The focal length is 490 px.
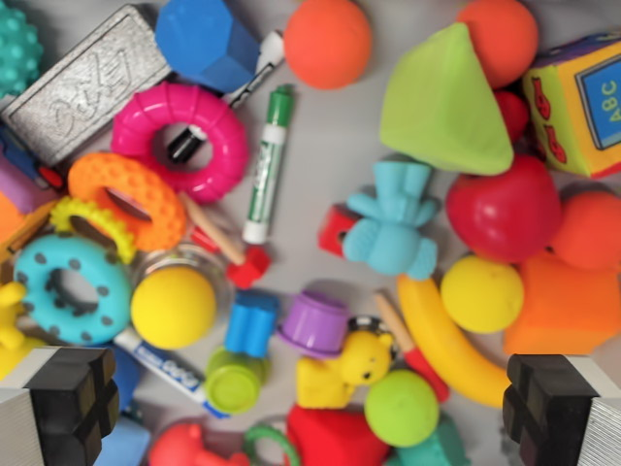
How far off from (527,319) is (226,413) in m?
0.257

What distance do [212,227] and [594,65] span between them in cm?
28.5

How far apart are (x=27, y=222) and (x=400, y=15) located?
0.987ft

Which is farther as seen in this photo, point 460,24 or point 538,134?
point 538,134

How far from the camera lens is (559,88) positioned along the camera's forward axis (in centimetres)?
32.1

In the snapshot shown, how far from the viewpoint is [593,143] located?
0.326 m

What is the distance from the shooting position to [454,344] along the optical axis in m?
0.403

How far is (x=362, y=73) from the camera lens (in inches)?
14.65

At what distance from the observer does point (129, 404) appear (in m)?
0.444

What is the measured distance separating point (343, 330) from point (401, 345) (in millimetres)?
61

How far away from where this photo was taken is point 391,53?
36.8 centimetres

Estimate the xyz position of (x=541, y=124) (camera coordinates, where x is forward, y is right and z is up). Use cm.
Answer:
(35.4, 16.1, 7.9)

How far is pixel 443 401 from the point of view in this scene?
44.1cm

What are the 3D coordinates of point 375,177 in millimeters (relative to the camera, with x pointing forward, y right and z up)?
(376, 45, 44)

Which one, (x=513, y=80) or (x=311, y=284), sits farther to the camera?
(x=311, y=284)

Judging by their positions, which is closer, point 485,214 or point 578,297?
point 485,214

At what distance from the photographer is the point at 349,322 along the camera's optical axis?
1.400ft

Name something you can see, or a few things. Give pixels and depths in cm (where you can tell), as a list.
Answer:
- light blue bear (393, 221): 36.9 cm
- green ball (402, 408): 39.9 cm
- soft ABC cube (582, 102): 32.1 cm
- lime green cone (441, 102): 30.3 cm
- orange ring (127, 199)
- yellow ball (173, 305): 36.3 cm
